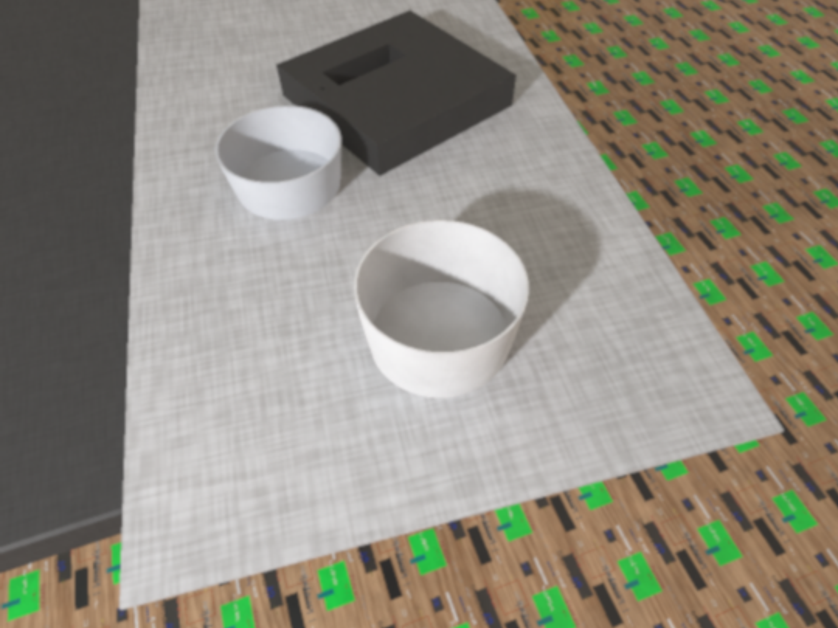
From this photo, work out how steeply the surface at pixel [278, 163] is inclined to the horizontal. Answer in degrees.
around 0 degrees
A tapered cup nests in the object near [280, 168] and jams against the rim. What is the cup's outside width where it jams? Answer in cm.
around 8.2 cm
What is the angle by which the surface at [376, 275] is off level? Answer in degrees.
around 85 degrees
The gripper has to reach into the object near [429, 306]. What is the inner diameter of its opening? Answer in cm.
around 9.0 cm
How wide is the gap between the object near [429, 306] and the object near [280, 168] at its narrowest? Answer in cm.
around 8.8 cm
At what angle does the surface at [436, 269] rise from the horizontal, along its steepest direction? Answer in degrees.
around 84 degrees
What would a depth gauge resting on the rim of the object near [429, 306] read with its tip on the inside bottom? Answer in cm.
around 4.8 cm
